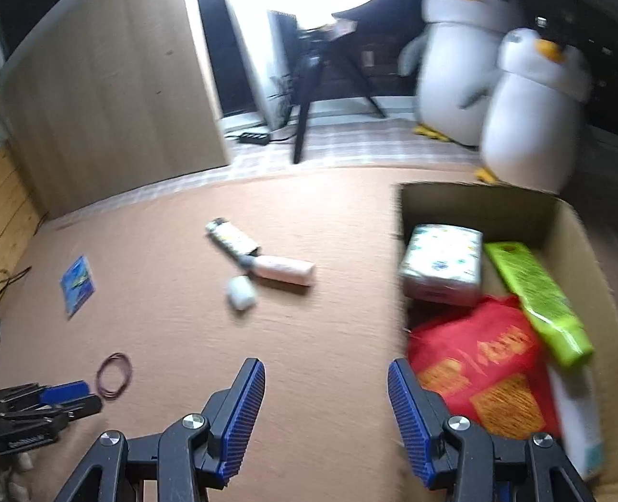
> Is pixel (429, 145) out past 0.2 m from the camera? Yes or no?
yes
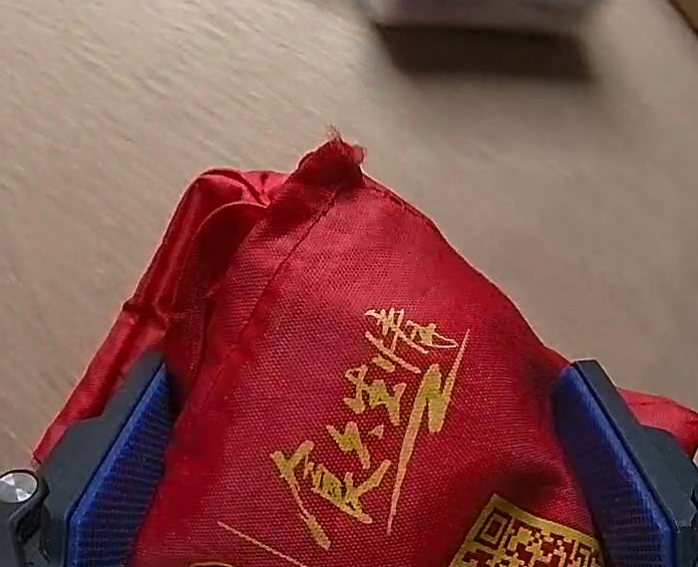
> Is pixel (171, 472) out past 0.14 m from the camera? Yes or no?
no
